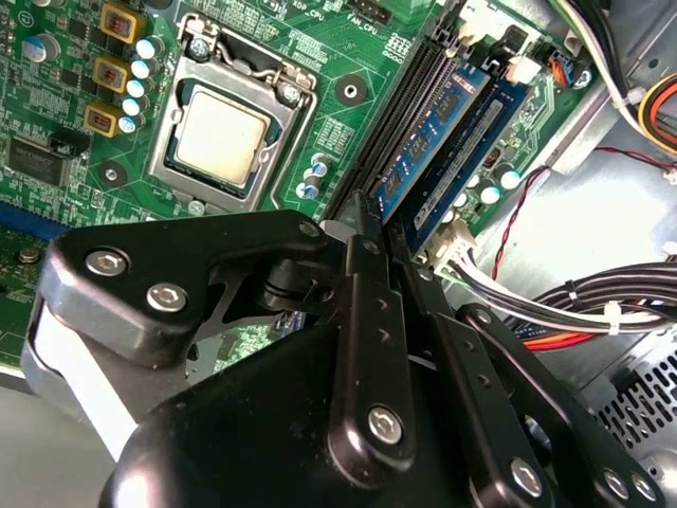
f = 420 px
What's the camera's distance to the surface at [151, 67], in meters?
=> 0.148 meters.
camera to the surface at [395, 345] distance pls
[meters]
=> 0.086 meters.
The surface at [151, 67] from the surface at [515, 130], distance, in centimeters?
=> 13.9 centimeters.
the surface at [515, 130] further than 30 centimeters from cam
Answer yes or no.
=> No.
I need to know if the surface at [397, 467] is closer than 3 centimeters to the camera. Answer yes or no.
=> No.
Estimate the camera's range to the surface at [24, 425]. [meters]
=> 0.200 meters.
